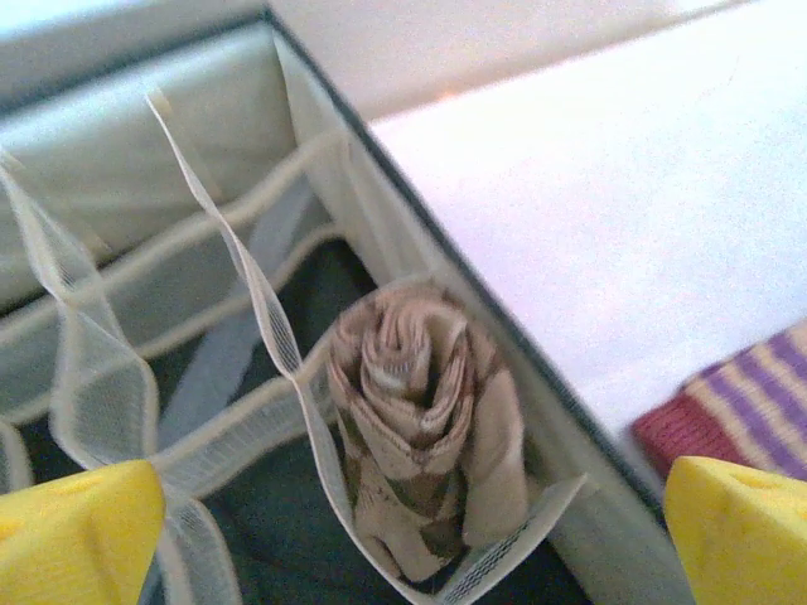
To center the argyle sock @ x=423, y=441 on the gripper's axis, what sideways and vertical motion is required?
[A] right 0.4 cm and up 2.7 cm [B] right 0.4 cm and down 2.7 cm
[B] right 0.4 cm and down 2.7 cm

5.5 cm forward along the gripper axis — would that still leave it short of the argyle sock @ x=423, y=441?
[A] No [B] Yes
[A] No

